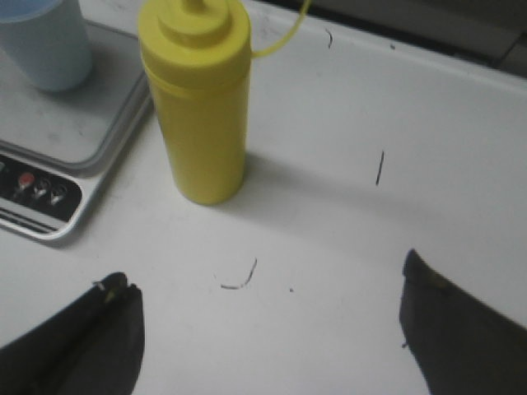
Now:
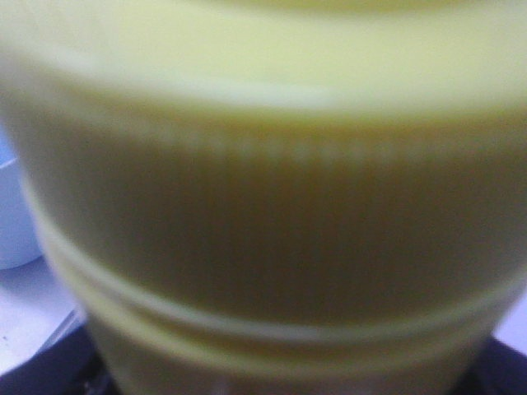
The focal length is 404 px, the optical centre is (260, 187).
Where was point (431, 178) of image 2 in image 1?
out of view
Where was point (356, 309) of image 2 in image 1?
on the gripper
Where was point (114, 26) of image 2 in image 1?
out of view
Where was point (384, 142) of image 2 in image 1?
out of view
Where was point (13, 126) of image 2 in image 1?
out of view
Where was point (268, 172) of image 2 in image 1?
out of view
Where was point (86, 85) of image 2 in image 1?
out of view
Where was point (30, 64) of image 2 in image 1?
out of view
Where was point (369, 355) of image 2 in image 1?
on the gripper
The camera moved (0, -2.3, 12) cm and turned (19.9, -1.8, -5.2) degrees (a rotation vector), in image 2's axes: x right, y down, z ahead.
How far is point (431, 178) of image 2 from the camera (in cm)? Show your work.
In image 1: out of view, so can't triangulate
Depth ≈ 20.3 cm
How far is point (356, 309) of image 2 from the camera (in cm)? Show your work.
In image 1: it moves with the camera, so can't triangulate
Depth ≈ 8.8 cm
